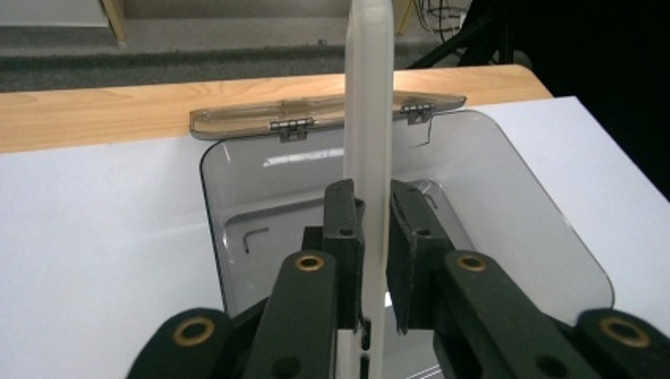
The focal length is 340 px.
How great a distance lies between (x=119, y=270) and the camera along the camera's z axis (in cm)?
25.3

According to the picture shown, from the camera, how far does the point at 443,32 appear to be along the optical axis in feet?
5.356

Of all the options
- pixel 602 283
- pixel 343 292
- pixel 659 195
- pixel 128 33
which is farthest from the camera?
pixel 128 33

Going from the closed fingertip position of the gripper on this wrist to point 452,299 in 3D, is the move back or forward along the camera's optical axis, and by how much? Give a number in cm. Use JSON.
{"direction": "back", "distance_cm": 4.6}

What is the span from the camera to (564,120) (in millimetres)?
464

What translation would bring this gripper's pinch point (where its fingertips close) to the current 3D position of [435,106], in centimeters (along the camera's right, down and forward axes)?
(7.1, -7.3, 16.2)

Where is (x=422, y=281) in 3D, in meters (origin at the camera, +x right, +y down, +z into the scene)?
(0.020, 0.021, 0.078)

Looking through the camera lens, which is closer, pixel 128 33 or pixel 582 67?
pixel 582 67

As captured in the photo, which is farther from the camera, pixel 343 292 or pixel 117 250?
pixel 117 250

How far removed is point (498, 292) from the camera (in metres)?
0.062

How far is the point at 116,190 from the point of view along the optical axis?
0.287 metres

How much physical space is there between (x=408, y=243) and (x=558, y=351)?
3.5 cm

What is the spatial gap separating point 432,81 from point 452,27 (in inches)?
55.25

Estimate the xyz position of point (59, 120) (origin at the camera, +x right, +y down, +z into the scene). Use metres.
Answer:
(-0.270, -0.067, 0.334)

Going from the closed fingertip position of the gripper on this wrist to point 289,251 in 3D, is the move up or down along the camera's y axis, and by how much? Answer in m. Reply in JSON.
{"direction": "down", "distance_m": 0.046}

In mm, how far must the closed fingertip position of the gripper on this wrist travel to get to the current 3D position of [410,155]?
213

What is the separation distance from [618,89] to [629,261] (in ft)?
3.292

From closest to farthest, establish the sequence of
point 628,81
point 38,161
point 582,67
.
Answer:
point 38,161 → point 628,81 → point 582,67

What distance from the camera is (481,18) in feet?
4.312

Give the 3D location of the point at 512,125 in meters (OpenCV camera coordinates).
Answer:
(0.229, -0.081, 0.437)

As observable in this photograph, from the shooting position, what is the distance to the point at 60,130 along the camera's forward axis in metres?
0.329

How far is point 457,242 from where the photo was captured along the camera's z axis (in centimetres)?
32.1

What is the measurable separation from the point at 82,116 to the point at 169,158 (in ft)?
0.378

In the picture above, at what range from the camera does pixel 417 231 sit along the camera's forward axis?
3.10 inches

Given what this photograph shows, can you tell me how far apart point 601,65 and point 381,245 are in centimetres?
139.6

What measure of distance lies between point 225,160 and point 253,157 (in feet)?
0.066

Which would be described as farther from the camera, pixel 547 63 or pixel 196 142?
pixel 547 63
